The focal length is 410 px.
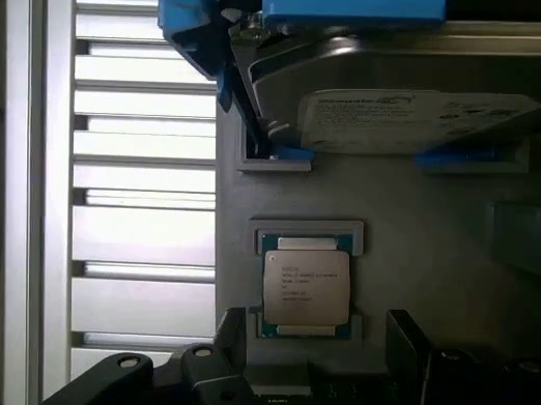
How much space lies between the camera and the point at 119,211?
22.2 centimetres

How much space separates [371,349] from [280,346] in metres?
0.048

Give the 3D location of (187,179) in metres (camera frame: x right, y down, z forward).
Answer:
(-0.045, -0.012, 0.220)

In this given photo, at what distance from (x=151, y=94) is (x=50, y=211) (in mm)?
84

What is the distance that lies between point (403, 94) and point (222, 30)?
0.047 m

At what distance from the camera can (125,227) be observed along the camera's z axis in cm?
22.2

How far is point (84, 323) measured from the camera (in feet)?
0.738

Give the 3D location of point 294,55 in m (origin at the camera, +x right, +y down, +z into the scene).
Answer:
(0.004, -0.026, 0.073)

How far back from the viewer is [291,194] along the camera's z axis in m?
0.211

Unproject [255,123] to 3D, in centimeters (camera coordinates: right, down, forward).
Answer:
(-0.5, -2.7, 14.2)

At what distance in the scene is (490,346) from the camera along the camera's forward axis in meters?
0.209

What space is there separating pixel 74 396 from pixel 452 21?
0.098 meters

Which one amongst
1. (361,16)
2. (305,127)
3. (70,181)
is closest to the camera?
(361,16)

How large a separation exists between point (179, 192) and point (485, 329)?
0.582ft

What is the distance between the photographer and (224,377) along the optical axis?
0.295 feet

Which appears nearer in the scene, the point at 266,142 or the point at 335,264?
the point at 266,142

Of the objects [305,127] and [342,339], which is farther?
[342,339]

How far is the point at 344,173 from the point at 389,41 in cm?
14.6

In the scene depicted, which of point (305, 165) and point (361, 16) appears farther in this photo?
point (305, 165)

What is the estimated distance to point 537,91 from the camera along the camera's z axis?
0.087 meters

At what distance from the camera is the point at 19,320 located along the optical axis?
0.224 meters

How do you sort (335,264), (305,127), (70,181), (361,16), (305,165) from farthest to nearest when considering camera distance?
(70,181) → (335,264) → (305,165) → (305,127) → (361,16)

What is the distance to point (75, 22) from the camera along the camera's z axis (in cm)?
21.9
